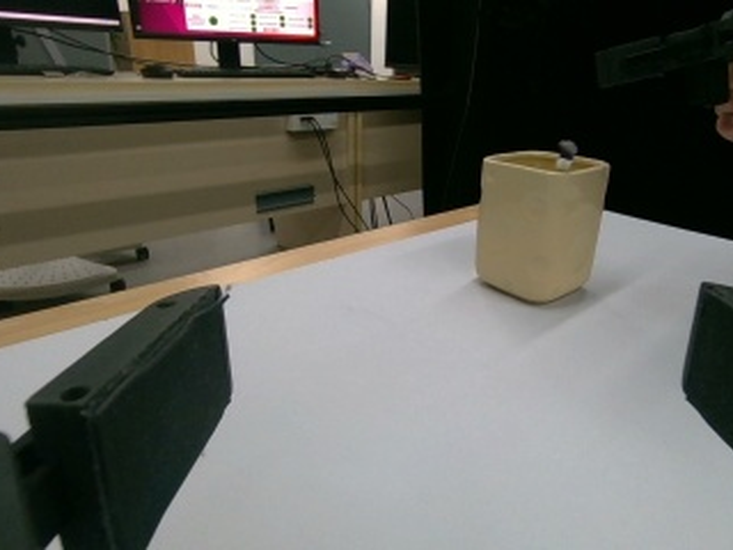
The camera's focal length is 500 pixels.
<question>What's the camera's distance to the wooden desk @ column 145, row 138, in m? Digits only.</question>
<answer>1.318</answer>
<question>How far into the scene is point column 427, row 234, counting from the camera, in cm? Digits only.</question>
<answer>56.1</answer>
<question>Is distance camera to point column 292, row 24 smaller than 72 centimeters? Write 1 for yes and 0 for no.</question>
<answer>0</answer>
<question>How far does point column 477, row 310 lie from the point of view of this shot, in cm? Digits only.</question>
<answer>38.8</answer>
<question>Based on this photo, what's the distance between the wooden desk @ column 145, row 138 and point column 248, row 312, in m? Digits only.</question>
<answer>1.110</answer>
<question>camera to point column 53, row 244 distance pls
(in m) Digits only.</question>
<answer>1.288</answer>
